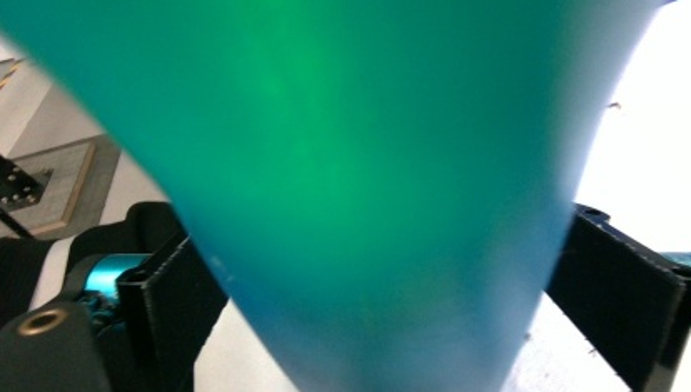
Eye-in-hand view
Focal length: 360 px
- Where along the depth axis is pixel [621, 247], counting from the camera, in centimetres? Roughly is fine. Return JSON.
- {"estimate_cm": 7}
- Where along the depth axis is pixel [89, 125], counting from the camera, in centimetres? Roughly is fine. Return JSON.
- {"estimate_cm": 149}
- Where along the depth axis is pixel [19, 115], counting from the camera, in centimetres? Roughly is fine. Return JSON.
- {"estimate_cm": 163}
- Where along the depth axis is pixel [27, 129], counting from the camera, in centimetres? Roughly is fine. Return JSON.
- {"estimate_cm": 154}
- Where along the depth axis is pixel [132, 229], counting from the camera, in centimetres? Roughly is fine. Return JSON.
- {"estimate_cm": 29}
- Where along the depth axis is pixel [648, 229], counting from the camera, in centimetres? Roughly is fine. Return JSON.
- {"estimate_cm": 16}
